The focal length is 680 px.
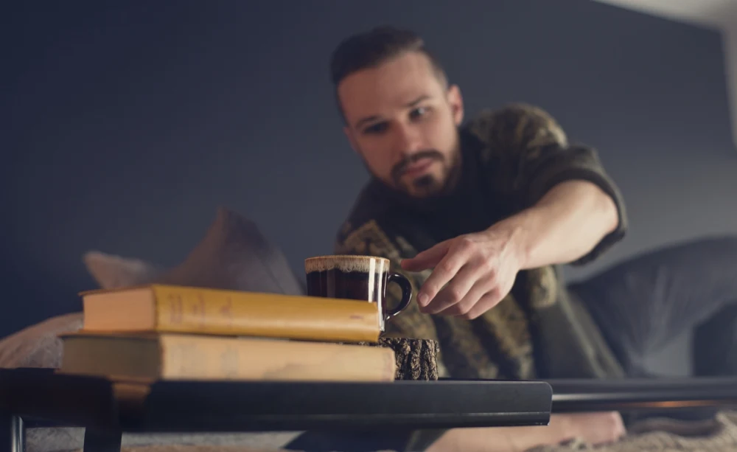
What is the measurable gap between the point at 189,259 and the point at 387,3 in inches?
27.3

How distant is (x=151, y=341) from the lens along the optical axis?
479 millimetres

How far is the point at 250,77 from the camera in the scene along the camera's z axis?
127 cm

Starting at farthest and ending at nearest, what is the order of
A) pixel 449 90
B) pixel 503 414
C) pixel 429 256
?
pixel 449 90, pixel 429 256, pixel 503 414

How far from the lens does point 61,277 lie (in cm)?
107

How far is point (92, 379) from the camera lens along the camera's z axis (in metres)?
0.49

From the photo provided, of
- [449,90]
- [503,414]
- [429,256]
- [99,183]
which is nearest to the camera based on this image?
[503,414]

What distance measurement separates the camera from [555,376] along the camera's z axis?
4.70ft

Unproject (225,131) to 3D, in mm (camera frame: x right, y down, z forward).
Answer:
(-260, -171, 1230)

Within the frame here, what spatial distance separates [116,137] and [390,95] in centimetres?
54

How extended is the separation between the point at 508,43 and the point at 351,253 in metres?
0.66

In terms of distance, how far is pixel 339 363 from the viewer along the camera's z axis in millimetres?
552

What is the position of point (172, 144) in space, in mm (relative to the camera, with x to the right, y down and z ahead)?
(-341, -142, 1180)

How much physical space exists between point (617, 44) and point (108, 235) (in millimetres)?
1317

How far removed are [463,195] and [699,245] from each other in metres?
0.77

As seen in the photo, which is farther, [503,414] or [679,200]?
[679,200]

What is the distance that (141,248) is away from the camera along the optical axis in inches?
44.3

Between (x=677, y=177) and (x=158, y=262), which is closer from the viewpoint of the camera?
(x=158, y=262)

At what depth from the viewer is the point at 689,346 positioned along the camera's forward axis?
170cm

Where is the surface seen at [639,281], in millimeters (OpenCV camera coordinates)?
(654, 134, 1640)

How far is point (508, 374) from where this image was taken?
54.6 inches

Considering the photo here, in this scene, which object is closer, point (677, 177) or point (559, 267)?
point (559, 267)

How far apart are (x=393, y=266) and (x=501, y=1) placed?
0.73 meters
